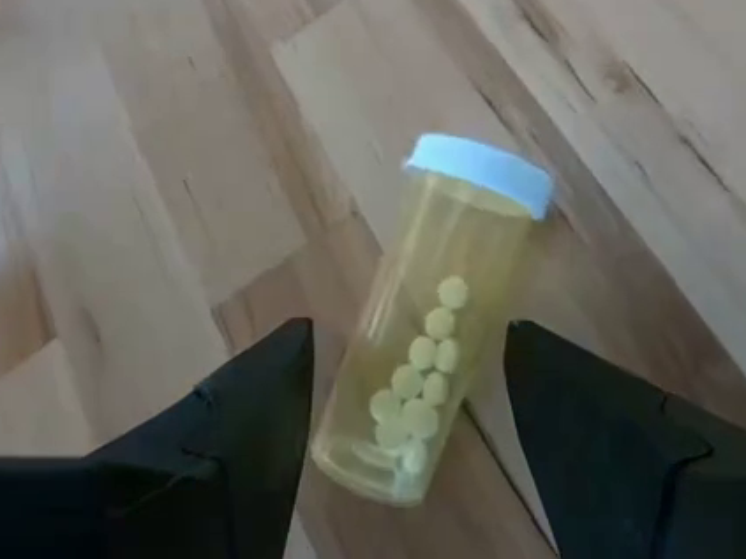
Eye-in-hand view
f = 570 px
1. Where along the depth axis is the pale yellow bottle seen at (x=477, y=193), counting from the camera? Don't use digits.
eleven centimetres
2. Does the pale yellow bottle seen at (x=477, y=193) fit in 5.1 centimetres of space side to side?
yep
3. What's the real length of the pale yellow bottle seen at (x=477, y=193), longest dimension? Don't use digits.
seven centimetres
